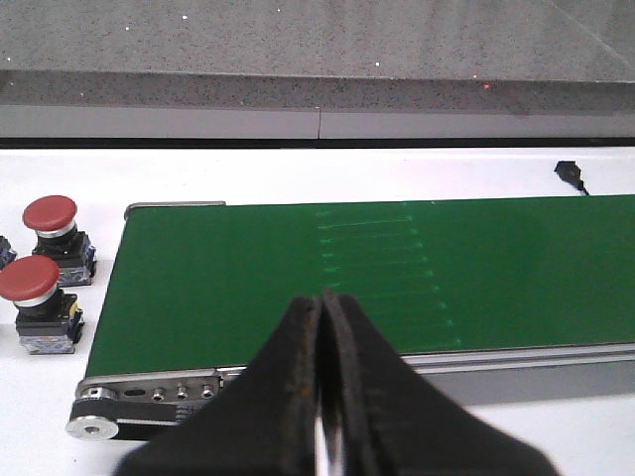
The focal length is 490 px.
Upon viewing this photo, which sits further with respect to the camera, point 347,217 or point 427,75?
point 427,75

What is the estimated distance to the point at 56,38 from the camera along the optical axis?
54.9cm

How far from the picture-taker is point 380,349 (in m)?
0.089

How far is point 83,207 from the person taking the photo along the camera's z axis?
48.9cm

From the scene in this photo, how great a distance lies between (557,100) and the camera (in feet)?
1.902

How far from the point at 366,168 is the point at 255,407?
51.2cm

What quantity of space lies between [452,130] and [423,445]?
0.585m

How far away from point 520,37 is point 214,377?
589 mm

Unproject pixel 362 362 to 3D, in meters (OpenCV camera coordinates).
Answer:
(0.008, 0.025, 0.084)

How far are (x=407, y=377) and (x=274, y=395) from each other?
2.2 centimetres

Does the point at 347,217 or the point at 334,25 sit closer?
the point at 347,217

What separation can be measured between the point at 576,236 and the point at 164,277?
32.5 centimetres

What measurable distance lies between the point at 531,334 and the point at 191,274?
0.236 metres

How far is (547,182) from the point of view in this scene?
0.570 m

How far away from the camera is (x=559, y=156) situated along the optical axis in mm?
613

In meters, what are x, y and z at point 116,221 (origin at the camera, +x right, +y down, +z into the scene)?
(-0.197, 0.006, 0.477)

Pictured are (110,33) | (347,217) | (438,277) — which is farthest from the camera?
(110,33)

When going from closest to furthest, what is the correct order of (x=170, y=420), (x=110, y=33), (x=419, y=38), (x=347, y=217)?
(x=170, y=420) → (x=347, y=217) → (x=110, y=33) → (x=419, y=38)

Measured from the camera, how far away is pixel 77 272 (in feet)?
1.331

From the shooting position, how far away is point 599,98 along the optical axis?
22.94 inches

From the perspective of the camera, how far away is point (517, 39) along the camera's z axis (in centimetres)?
64.2

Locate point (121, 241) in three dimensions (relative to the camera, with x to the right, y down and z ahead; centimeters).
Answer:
(-14.8, 1.9, 36.8)
